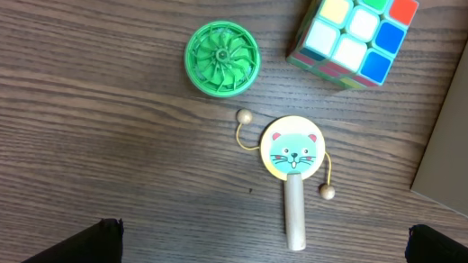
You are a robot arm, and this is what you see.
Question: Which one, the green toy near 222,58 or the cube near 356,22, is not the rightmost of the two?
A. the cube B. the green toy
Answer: B

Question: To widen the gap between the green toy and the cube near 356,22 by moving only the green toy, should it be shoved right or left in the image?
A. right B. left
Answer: B

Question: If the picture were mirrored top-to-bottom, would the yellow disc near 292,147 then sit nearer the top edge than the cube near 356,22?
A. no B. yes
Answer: B

